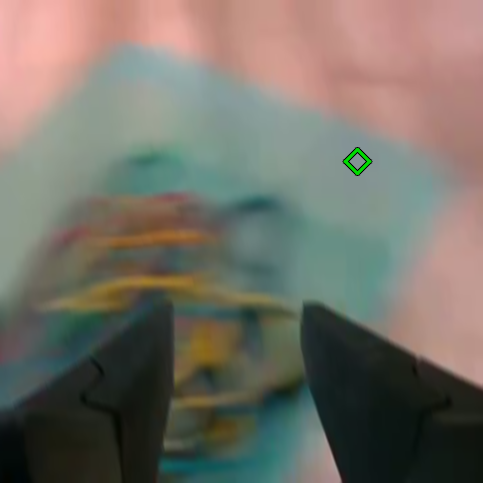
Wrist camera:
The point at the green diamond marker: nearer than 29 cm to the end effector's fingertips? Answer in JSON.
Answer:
{"value": true}
